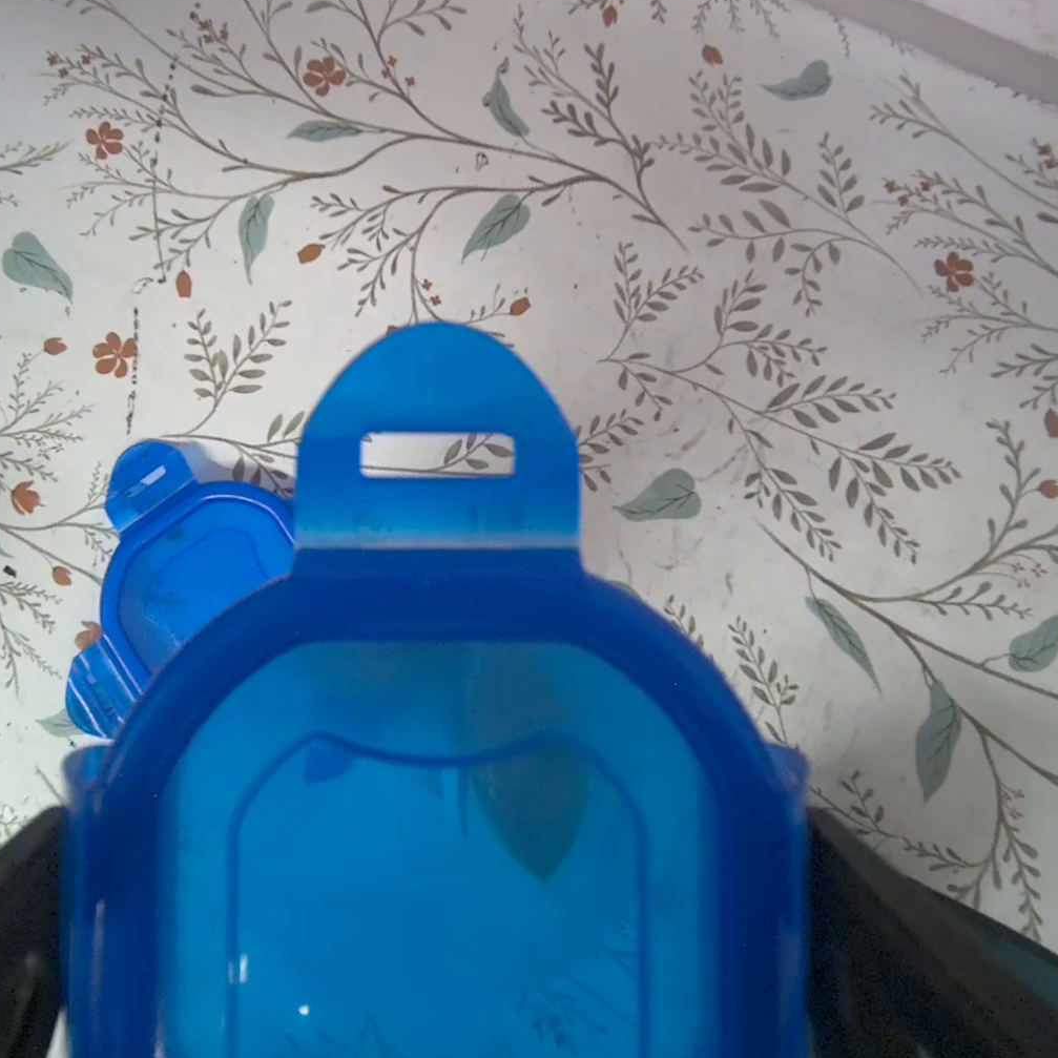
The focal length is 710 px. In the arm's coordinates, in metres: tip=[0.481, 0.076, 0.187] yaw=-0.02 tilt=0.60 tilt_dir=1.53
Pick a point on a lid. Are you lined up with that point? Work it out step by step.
Lid: at (209, 539)
Going straight down, the gripper lands at: (431, 661)
Error right in the picture ≈ -0.084 m
Error up in the picture ≈ 0.041 m
Picture right, in the arm's axes = (cos(yaw), sin(yaw)) = (cos(-0.02), sin(-0.02)) = (1.000, -0.020)
Picture up, in the arm's axes = (-sin(yaw), cos(yaw)) = (0.020, 1.000)
Move = error right · picture right + error up · picture up = -0.084 · (1.000, -0.020) + 0.041 · (0.020, 1.000) = (-0.083, 0.043) m
Target = tip + move = (0.481, 0.076) + (-0.083, 0.043) = (0.398, 0.119) m
Length of the move = √((-0.083)² + 0.043²) = 0.093 m
Lined up (within 0.02 m)? 0.093 ≥ 0.02, so no
